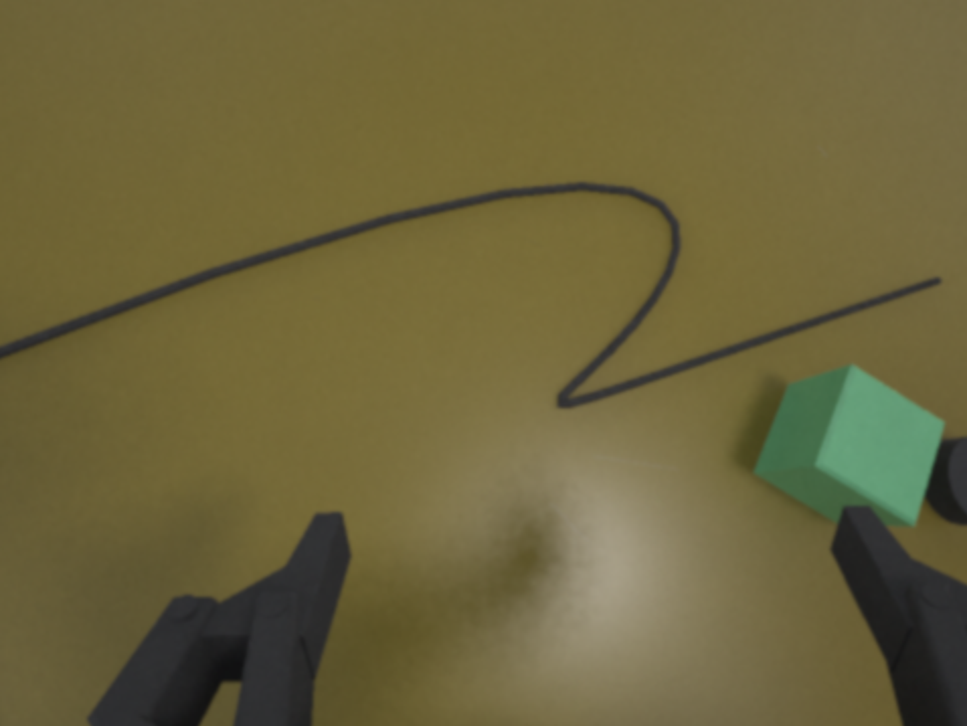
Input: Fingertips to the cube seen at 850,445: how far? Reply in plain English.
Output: Straight-line range from the fingertips to the cube seen at 850,445: 13.4 centimeters.
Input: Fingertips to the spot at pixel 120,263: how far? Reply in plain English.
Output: Straight-line range from the fingertips to the spot at pixel 120,263: 19.0 centimeters.
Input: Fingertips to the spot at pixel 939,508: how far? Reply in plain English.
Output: Straight-line range from the fingertips to the spot at pixel 939,508: 20.9 centimeters.
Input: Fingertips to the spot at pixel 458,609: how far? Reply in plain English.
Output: Straight-line range from the fingertips to the spot at pixel 458,609: 11.0 centimeters.
